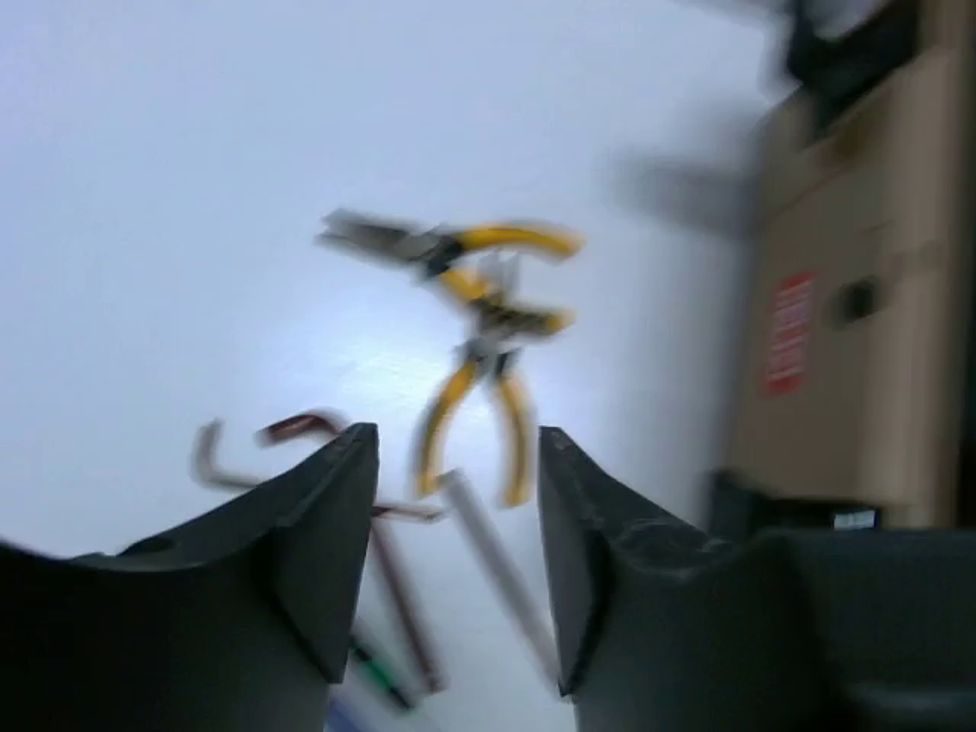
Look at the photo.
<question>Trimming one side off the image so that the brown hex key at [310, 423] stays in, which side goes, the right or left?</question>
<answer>right</answer>
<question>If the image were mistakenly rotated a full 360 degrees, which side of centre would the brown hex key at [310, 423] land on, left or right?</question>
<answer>left</answer>
